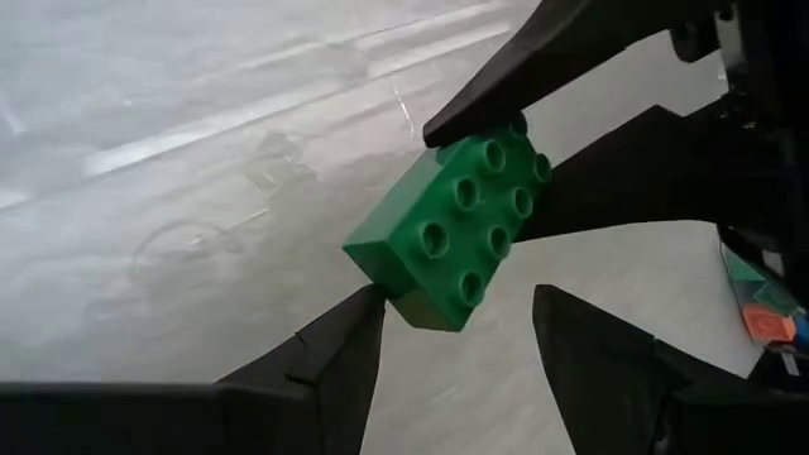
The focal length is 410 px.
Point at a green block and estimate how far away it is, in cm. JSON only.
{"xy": [427, 245], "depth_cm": 9.2}
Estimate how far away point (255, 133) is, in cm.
21.0
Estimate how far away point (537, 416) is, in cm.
28.6
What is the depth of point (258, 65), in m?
0.214
